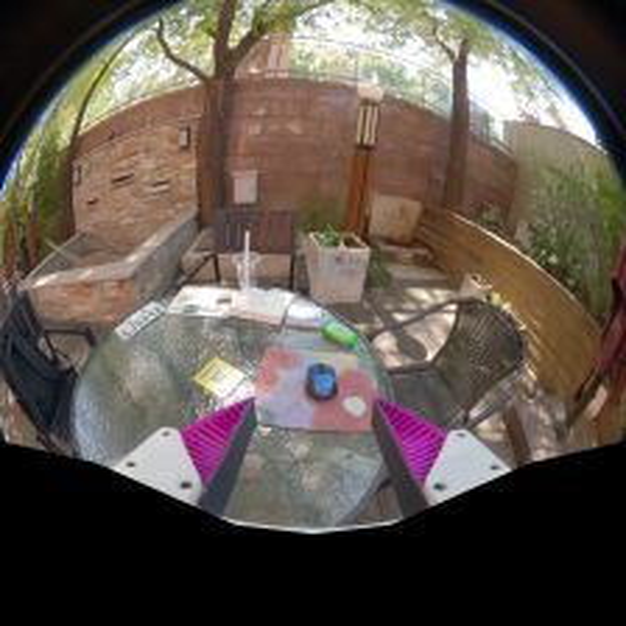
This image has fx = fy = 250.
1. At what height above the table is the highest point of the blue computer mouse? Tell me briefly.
Its top is 36 millimetres up.
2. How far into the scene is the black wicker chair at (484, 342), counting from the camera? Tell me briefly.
It's roughly 803 millimetres from the lens.
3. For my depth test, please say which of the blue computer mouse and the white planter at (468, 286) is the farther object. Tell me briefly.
That's the white planter.
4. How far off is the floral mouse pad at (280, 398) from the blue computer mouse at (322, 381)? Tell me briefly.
Somewhere around 90 millimetres.
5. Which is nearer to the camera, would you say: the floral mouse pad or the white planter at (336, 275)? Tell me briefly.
The floral mouse pad, I think.
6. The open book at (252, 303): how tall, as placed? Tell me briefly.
It stands 32 millimetres high.
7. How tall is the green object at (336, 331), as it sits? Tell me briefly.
It stands 22 millimetres high.
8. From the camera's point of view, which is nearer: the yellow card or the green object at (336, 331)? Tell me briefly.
The yellow card.
